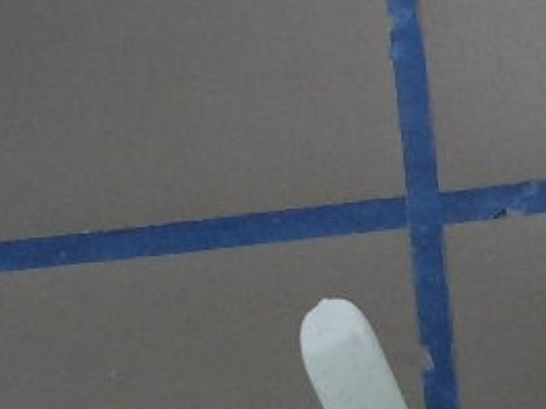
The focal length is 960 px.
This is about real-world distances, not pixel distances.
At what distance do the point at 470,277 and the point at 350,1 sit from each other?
0.095 metres

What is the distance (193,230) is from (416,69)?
0.275ft

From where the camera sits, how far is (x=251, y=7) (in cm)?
31.1

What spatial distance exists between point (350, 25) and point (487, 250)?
8.2cm

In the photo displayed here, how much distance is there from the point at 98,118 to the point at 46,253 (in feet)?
0.150

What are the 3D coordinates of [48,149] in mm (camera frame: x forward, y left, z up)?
(315, 71, 17)

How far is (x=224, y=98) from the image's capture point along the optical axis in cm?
30.5

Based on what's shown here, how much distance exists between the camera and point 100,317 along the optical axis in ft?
0.974

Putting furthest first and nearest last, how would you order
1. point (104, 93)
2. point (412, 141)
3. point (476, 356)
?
1. point (104, 93)
2. point (412, 141)
3. point (476, 356)

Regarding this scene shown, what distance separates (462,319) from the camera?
0.272 metres

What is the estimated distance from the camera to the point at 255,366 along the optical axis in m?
0.282

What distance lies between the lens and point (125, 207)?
0.304m

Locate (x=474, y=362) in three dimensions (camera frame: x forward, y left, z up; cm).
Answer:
(26.8, -5.8, -4.5)

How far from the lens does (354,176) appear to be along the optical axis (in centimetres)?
29.0

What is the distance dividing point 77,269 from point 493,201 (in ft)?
0.424

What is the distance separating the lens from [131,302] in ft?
0.971

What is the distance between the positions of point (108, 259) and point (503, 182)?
123 millimetres

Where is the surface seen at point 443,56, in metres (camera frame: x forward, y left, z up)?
(0.293, -0.052, 0.044)

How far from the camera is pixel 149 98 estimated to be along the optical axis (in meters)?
0.311

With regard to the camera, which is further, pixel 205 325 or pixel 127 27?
pixel 127 27

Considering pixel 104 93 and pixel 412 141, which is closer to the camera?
pixel 412 141

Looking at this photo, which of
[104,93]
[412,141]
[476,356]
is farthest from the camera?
[104,93]

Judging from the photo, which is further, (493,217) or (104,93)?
(104,93)
